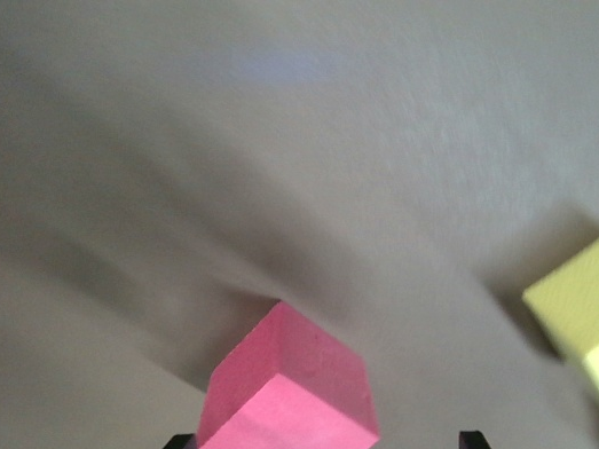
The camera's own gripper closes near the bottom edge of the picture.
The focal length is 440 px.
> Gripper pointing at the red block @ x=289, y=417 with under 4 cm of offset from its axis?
yep
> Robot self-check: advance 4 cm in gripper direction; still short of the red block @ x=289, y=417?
nope
